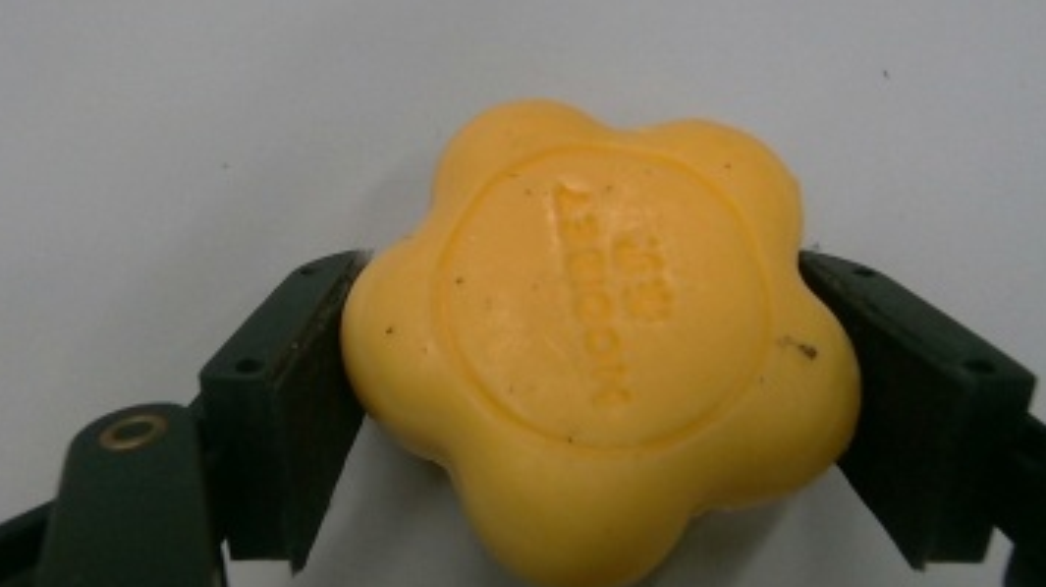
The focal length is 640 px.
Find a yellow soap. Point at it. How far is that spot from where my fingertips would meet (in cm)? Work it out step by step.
Where the fingertips would meet: pixel (564, 299), depth ≈ 11.4 cm
Yellow soap: pixel (599, 352), depth ≈ 6.7 cm
Forward = object depth - fingertip depth = 6.7 - 11.4 = -4.7 cm
Right of the fingertips ≈ 0.0 cm
Down from the fingertips ≈ 0.3 cm
Distance = sqrt(forward^2 + right^2 + down^2) = sqrt((-4.7)^2 + 0.0^2 + 0.3^2) = 4.7 cm
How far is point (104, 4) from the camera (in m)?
0.140
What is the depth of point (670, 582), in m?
0.100
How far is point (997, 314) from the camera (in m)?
0.109
